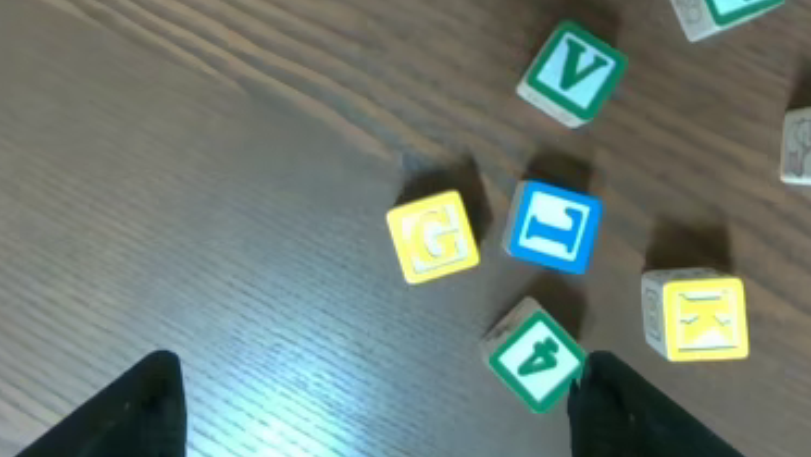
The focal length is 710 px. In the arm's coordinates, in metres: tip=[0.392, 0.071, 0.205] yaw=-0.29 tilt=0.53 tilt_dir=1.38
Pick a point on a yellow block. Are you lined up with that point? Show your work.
Yellow block: at (427, 223)
Going straight down, the gripper lands at: (397, 265)
Gap right in the image ≈ 0.012 m
Gap up in the image ≈ 0.017 m
Image right, in the arm's axes = (cos(yaw), sin(yaw)) = (cos(-0.29), sin(-0.29)) = (0.958, -0.286)
Image up, in the arm's axes = (-sin(yaw), cos(yaw)) = (0.286, 0.958)
Move = gap right × image right + gap up × image up = 0.012 × (0.958, -0.286) + 0.017 × (0.286, 0.958) = (0.016, 0.013) m
New position = tip + move = (0.392, 0.071) + (0.016, 0.013) = (0.408, 0.084) m
Length of the move = √(0.016² + 0.013²) = 0.021 m
Lined up (within 0.02 m)? 0.021 ≥ 0.02, so no
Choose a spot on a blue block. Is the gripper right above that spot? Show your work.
Blue block: at (553, 223)
Going straight down, the gripper lands at: (397, 265)
Gap right in the image ≈ 0.060 m
Gap up in the image ≈ 0.017 m
Image right, in the arm's axes = (cos(yaw), sin(yaw)) = (cos(-0.29), sin(-0.29)) = (0.958, -0.286)
Image up, in the arm's axes = (-sin(yaw), cos(yaw)) = (0.286, 0.958)
Move = gap right × image right + gap up × image up = 0.060 × (0.958, -0.286) + 0.017 × (0.286, 0.958) = (0.062, -0.001) m
New position = tip + move = (0.392, 0.071) + (0.062, -0.001) = (0.454, 0.070) m
Length of the move = √(0.062² + (-0.001)²) = 0.062 m
Lined up (within 0.02 m)? 0.062 ≥ 0.02, so no
